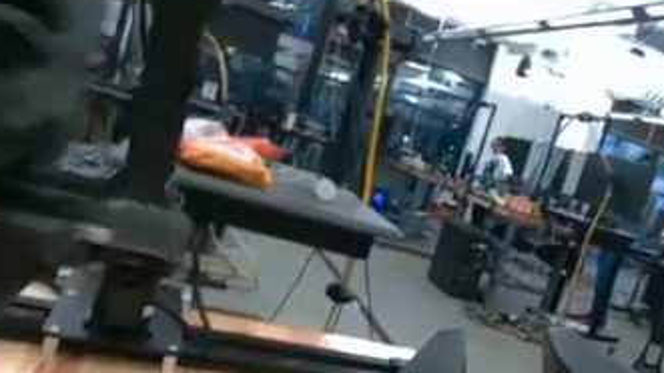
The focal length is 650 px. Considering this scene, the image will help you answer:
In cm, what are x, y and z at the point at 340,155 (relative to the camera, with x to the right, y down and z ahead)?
(2.5, -6.6, 145.6)

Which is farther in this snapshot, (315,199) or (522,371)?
(522,371)

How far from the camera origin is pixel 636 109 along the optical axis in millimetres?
5076

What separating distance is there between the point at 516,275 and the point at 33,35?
491.6 cm

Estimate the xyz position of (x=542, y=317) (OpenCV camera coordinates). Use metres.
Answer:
(1.493, 0.929, 4.378)

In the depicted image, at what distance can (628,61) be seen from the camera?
5117 millimetres

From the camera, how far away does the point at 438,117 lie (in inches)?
215.41

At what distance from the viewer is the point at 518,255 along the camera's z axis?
4.938m

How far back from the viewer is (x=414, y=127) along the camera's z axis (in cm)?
549.7

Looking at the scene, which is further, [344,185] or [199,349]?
[344,185]

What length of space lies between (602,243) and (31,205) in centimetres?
471.5

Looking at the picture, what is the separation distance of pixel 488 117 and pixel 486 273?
140.3cm

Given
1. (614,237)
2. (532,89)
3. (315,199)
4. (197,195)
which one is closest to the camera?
(197,195)

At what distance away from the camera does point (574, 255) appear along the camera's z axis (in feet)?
14.903

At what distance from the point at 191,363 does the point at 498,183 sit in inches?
190.76

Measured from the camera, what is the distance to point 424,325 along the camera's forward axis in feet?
12.348

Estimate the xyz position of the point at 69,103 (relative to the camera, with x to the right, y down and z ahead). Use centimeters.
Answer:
(-11.4, -3.6, 31.7)

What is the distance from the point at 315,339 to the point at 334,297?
1.801 feet

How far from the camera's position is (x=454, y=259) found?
4809mm

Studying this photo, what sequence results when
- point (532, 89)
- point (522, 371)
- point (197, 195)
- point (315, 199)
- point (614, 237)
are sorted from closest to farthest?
point (197, 195), point (315, 199), point (522, 371), point (614, 237), point (532, 89)

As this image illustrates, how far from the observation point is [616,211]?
442.2 centimetres

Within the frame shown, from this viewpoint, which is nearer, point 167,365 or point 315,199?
point 167,365

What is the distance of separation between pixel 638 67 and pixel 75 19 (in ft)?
18.143
